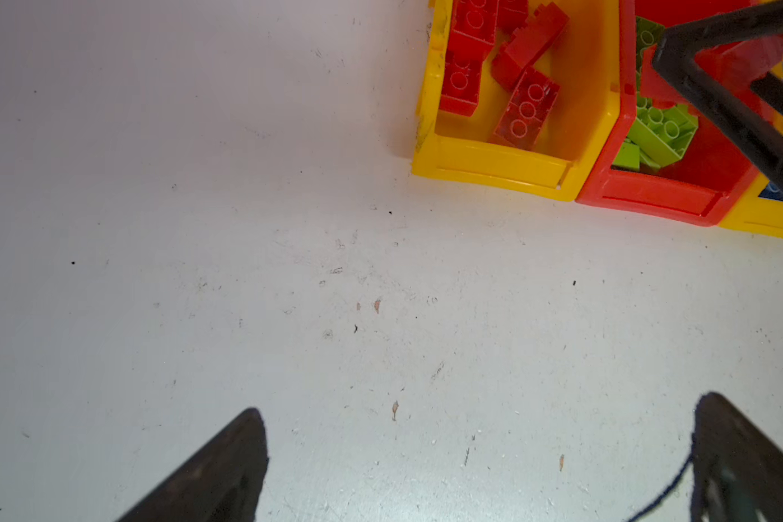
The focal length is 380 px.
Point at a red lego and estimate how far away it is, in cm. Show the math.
Location: (532, 38)
Edges: (496, 79), (559, 8)
Size in the image = √((559 - 496)² + (79 - 8)²) = 95 px
Actual size ≈ 7.1 cm
Distance = focal length · actual size / size in the image = 380 · 7.1 / 95 = 28.4 cm
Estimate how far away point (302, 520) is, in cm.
22.4
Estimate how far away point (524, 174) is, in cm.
25.9
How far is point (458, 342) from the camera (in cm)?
26.3
